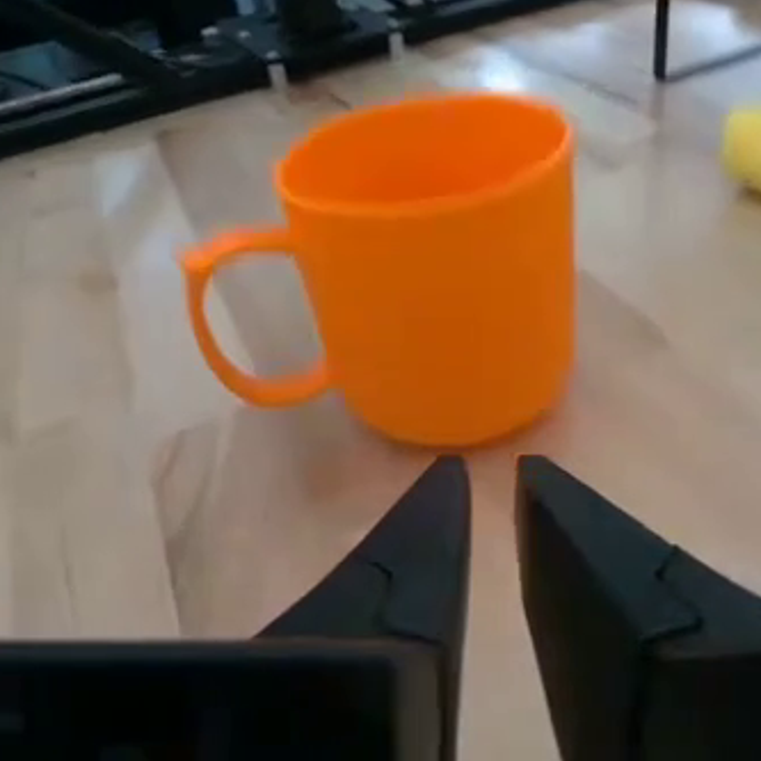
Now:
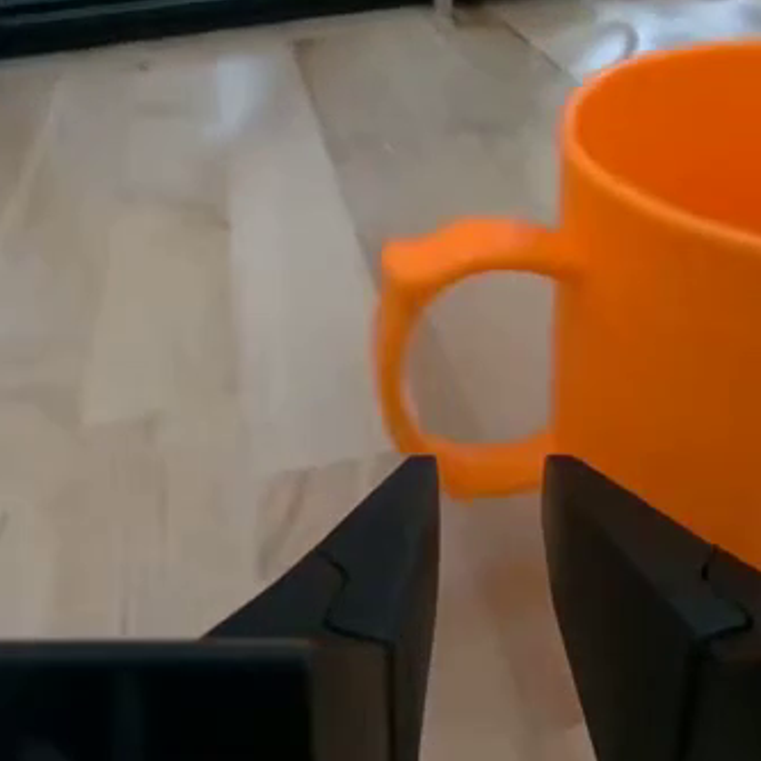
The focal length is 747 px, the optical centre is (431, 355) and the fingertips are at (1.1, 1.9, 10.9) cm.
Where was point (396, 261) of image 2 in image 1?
[189, 261]
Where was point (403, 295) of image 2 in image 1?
[195, 279]
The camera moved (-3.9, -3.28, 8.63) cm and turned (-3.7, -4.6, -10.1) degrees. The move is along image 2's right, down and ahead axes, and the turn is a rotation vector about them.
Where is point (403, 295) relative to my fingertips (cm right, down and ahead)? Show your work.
In image 1: (195, 279)
Lens distortion: small
Without the rotation = (195, 279) rotated by (3.7, 4.6, 10.1) degrees = (278, 197)
Parallax in x = 278 - 403 = -125 px
Pixels from centre = 278 - 431 = -153 px
Depth = (focal length * move right - pixels from centre * move ahead) / parallax = (747 * (-3.9) - (-153) * 8.63) / (-125) = (-2913.3 - (-1320.39)) / (-125) = -1592.91 / (-125) = 12.7 cm
Right of the camera = (x - centre x) * depth / focal length = (403 - 431) * 12.7 / 747 = -0.5 cm
Down from the camera = (y - centre y) * depth / focal length = (295 - 355) * 12.7 / 747 = -1.0 cm
From the fingertips = (right, down, depth) - fingertips = (-0.5, -1.0, 12.7) - (1.1, 1.9, 10.9) = (-1.6, -2.9, 1.8) cm
Between the fingers? no
